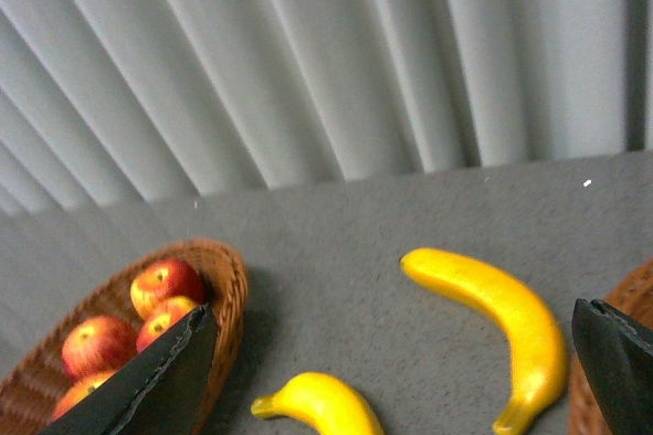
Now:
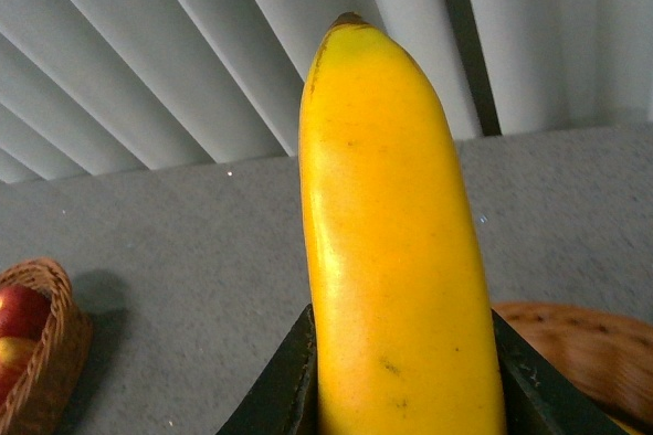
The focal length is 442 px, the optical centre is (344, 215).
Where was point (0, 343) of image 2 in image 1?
[181, 299]
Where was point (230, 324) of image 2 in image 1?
[412, 297]
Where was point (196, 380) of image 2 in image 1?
[387, 344]
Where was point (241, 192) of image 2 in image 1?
[385, 199]
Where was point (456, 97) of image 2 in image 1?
[617, 111]
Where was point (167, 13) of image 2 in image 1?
[355, 32]
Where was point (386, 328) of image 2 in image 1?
out of view
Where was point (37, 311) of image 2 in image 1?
[196, 285]
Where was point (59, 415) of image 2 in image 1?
[225, 383]
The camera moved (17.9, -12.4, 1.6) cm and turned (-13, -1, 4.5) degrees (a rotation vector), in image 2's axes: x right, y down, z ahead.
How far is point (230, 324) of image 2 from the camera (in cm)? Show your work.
Same point in image 1: (412, 297)
Lens distortion: small
Corrected for the turn = (412, 297) rotated by (13, 1, -4.5) degrees = (421, 190)
Disparity in x = 421 − 230 = 191 px
Pixels from centre = 421 − 344 = 77 px
Depth = (focal length × move right − pixels from centre × move ahead) ÷ disparity = (442 × 17.9 − 77 × 1.6) ÷ 191 = (7911.8 − 123.2) ÷ 191 = 7788.6 ÷ 191 = 40.8 cm
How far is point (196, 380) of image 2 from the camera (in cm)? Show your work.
Same point in image 1: (387, 344)
Lens distortion: small
Corrected for the turn = (387, 344) rotated by (13, 1, -4.5) degrees = (399, 237)
Disparity in x = 399 − 196 = 203 px
Pixels from centre = 399 − 344 = 55 px
Depth = (focal length × move right − pixels from centre × move ahead) ÷ disparity = (442 × 17.9 − 55 × 1.6) ÷ 203 = (7911.8 − 88) ÷ 203 = 7823.8 ÷ 203 = 38.5 cm
